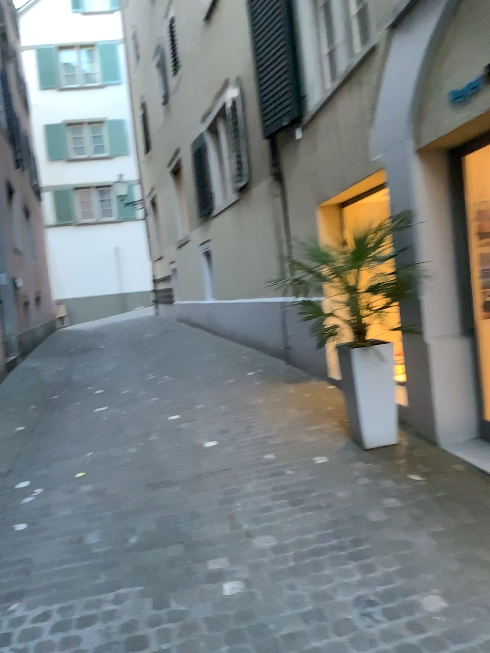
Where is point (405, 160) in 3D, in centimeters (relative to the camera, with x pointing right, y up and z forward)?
(109, 107, 365)

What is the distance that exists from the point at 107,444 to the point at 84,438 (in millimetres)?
298

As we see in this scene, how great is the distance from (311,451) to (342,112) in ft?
8.73

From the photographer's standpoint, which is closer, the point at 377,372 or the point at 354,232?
the point at 377,372

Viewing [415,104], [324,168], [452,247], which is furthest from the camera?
[324,168]

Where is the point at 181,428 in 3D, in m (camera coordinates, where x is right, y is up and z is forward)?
(-0.53, -0.93, 4.61)

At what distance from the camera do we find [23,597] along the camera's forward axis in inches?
94.8

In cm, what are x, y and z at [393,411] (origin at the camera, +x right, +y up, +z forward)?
(103, -63, 375)

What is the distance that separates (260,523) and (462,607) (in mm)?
1090

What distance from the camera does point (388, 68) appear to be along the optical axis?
3.57 metres

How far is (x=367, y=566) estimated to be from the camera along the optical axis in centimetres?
236

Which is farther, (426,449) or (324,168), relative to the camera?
(324,168)

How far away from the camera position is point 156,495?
3.31m

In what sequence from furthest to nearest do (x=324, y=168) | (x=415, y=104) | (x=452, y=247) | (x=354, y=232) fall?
(x=324, y=168) → (x=354, y=232) → (x=452, y=247) → (x=415, y=104)

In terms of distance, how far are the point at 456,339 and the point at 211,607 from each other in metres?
2.41

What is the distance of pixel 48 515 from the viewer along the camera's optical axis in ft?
10.4

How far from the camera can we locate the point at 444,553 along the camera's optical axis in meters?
2.40

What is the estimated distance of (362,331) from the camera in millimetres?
3734

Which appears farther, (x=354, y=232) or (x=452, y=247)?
(x=354, y=232)

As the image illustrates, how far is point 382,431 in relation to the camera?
12.1 feet

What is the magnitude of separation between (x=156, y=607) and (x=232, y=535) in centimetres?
60

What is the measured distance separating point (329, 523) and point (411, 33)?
2.93m

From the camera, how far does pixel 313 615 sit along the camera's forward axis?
208 cm
